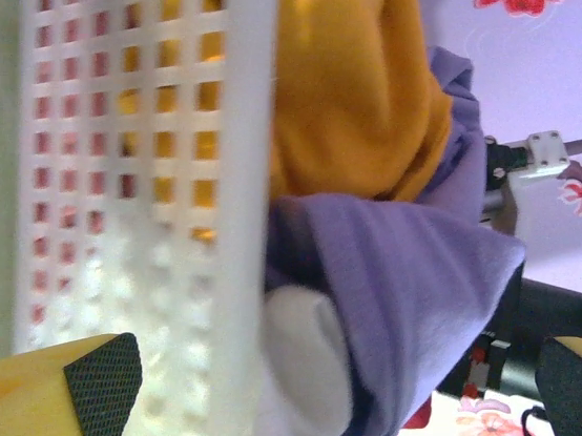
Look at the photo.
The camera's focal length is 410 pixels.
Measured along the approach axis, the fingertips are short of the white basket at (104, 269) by 3.5cm.
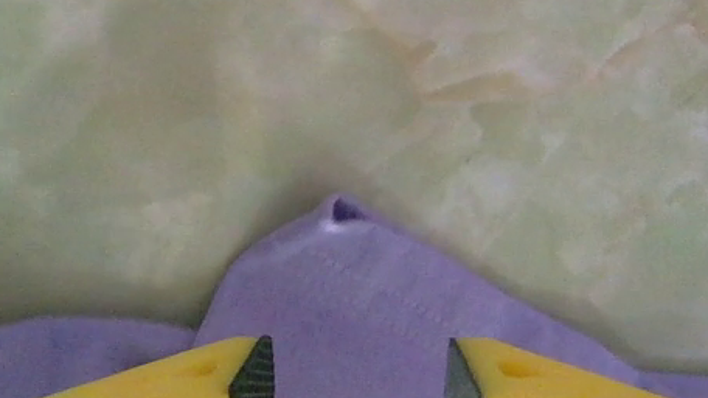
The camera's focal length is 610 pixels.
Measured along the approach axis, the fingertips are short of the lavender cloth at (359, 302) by 3.5cm.
